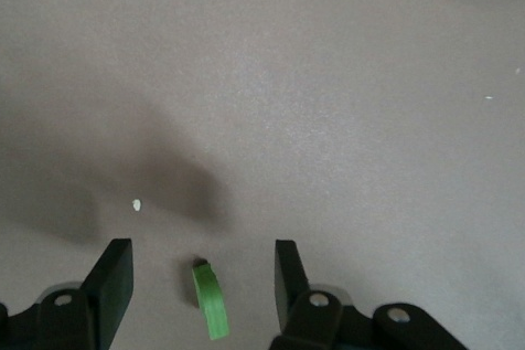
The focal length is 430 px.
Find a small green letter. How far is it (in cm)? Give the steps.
Position in the image: (210, 298)
Edges: (201, 260), (219, 339)
Apparent size = sqrt((219 - 201)**2 + (339 - 260)**2) = 81 px
Physical size ~ 3.2 cm
Depth = focal length * physical size / apparent size = 430 * 3.2 / 81 = 17.0 cm
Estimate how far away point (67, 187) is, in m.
0.166
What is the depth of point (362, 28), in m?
0.184
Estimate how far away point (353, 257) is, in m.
0.208
